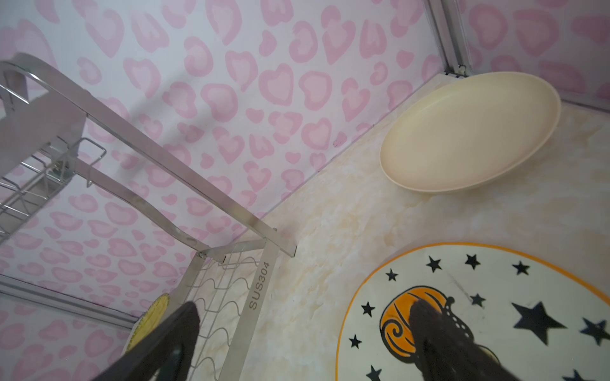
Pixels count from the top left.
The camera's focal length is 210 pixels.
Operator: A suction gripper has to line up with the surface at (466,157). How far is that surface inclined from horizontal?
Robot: about 1 deg
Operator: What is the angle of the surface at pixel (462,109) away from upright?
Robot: about 69 deg
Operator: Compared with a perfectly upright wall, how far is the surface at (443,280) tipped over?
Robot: about 77 deg
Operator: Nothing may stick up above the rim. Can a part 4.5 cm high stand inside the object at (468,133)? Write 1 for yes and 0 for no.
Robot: 0
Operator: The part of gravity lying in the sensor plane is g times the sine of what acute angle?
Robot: about 59 deg
